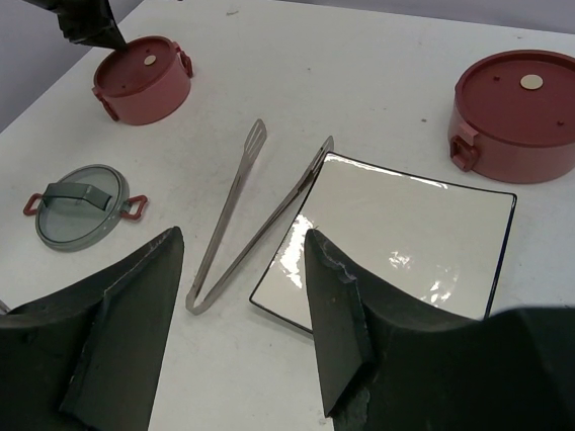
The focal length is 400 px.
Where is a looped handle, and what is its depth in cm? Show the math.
Pixel: (141, 198)
Opposite edges: (128, 219), (139, 195)
Span in the image = √((139 - 128)² + (219 - 195)²) = 26 px
Physical span ≈ 3.7 cm
Depth = focal length × physical span / span in the image = 400 × 3.7 / 26 = 56.9 cm
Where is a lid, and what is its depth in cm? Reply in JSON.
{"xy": [520, 96], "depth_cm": 43.1}
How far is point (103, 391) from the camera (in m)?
0.076
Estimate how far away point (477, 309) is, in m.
0.371
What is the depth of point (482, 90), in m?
0.447
